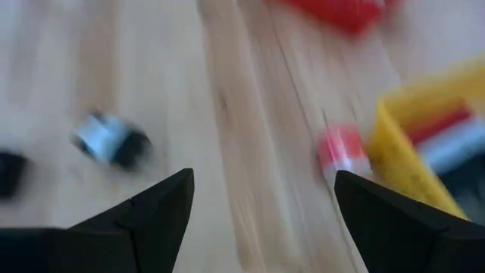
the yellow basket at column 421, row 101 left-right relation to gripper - right
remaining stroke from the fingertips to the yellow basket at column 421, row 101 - 75 millimetres
